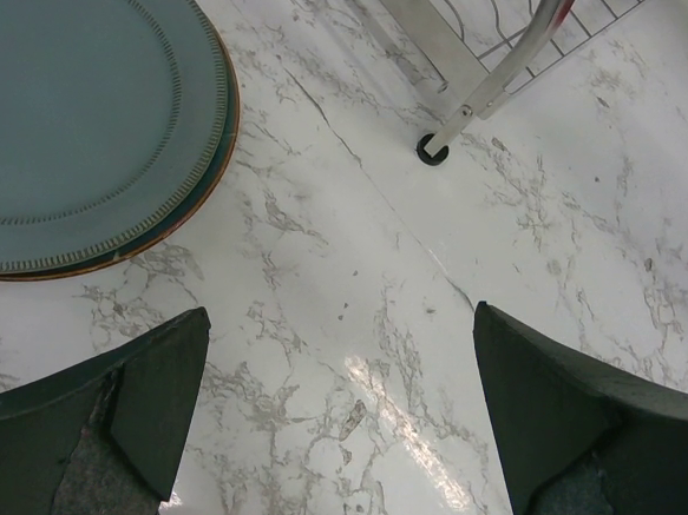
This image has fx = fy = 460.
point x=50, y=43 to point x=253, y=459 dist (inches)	10.6
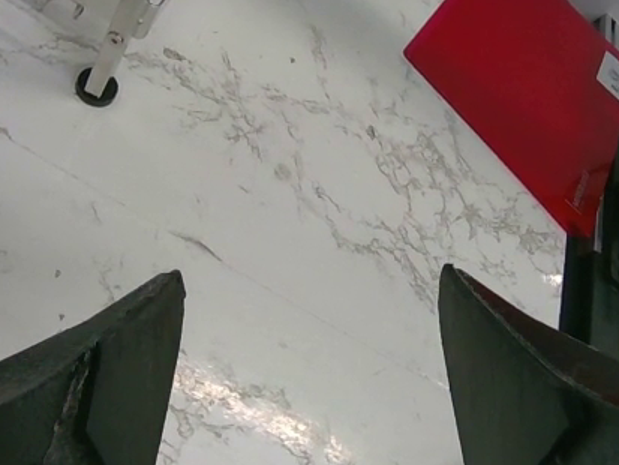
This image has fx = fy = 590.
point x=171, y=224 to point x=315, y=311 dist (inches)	4.2
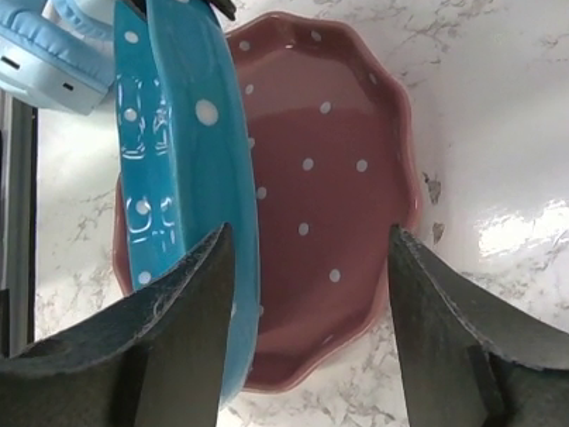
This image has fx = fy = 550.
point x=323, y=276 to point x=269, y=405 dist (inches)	2.8
